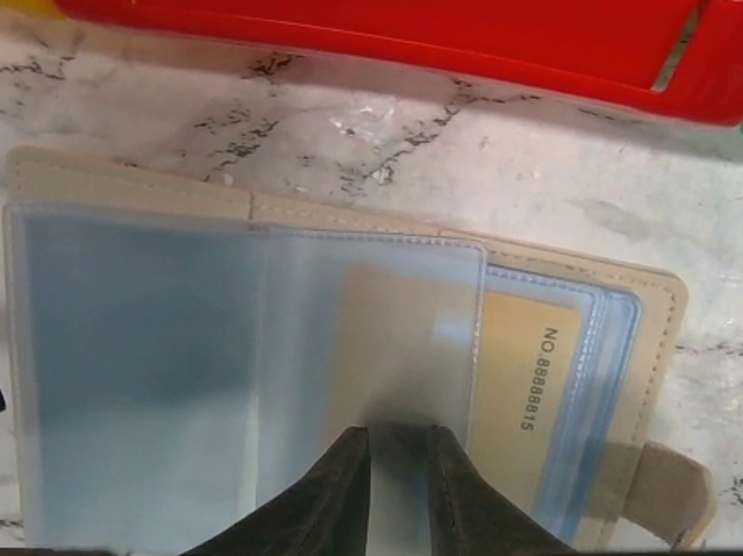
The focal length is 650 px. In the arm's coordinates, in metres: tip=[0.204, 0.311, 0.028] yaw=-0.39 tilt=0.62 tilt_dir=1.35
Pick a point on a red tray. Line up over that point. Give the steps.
Red tray: pixel (386, 12)
Where the gripper would land: (400, 433)
Offset right in the picture ≈ 0.004 m
Offset up in the picture ≈ 0.084 m
Picture right, in the arm's axes = (cos(yaw), sin(yaw)) = (cos(-0.39), sin(-0.39)) = (0.925, -0.380)
Picture up, in the arm's axes = (-sin(yaw), cos(yaw)) = (0.380, 0.925)
Move = offset right × picture right + offset up × picture up = 0.004 × (0.925, -0.380) + 0.084 × (0.380, 0.925) = (0.036, 0.076) m
New position = tip + move = (0.204, 0.311) + (0.036, 0.076) = (0.240, 0.387) m
Length of the move = √(0.036² + 0.076²) = 0.084 m
Lined up to begin with (within 0.02 m)? 0.084 ≥ 0.02, so no
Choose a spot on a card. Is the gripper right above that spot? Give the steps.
Card: pixel (501, 356)
Where the gripper would land: (400, 433)
Offset right in the picture ≈ 0.024 m
Offset up in the picture ≈ 0.018 m
Picture right, in the arm's axes = (cos(yaw), sin(yaw)) = (cos(-0.39), sin(-0.39)) = (0.925, -0.380)
Picture up, in the arm's axes = (-sin(yaw), cos(yaw)) = (0.380, 0.925)
Move = offset right × picture right + offset up × picture up = 0.024 × (0.925, -0.380) + 0.018 × (0.380, 0.925) = (0.029, 0.008) m
New position = tip + move = (0.204, 0.311) + (0.029, 0.008) = (0.233, 0.319) m
Length of the move = √(0.029² + 0.008²) = 0.030 m
Lined up (within 0.02 m)? 0.030 ≥ 0.02, so no
